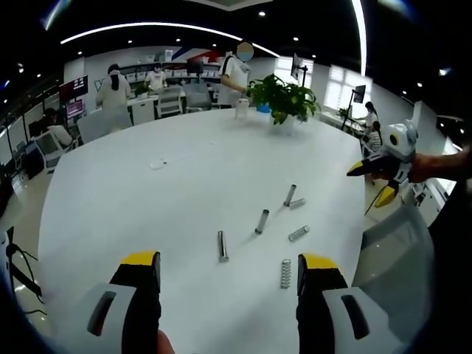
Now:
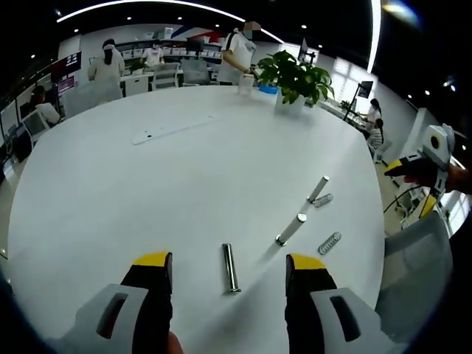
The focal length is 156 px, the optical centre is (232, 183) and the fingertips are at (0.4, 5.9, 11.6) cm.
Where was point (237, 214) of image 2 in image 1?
[229, 215]
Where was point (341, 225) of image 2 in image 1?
[315, 221]
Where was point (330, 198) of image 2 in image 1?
[303, 201]
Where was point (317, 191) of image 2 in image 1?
[290, 195]
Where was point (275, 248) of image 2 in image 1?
[255, 235]
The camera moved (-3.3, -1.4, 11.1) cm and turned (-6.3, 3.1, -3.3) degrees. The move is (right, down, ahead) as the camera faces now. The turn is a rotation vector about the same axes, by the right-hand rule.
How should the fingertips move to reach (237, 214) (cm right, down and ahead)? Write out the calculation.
In image 1: (229, 215)
Lens distortion: small
Without the rotation = (229, 215) rotated by (6.3, -3.1, 3.3) degrees = (219, 197)
Shift in x = 219 - 237 = -18 px
Pixels from centre = 219 - 232 = -13 px
Depth = (focal length * move right - pixels from centre * move ahead) / shift = (156 * (-3.3) - (-13) * 11.1) / (-18) = (-514.8 - (-144.3)) / (-18) = -370.5 / (-18) = 20.6 cm
Right of the camera = (x - centre x) * depth / focal length = (237 - 232) * 20.6 / 156 = 0.7 cm
Down from the camera = (y - centre y) * depth / focal length = (214 - 183) * 20.6 / 156 = 4.1 cm
Offset = (right, down, depth) - fingertips = (0.7, 4.1, 20.6) - (0.4, 5.9, 11.6) = (0.3, -1.8, 9.0) cm
Between the fingers? no
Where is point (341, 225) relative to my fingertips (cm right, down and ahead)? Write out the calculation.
In image 1: (315, 221)
Lens distortion: too large to triangulate
Estimated depth: about 22.8 cm
Right of the camera: about 20.1 cm
Down from the camera: about 7.6 cm
Offset = (right, down, depth) - fingertips = (20.1, 7.6, 22.8) - (0.4, 5.9, 11.6) = (19.7, 1.7, 11.2) cm
Between the fingers? no
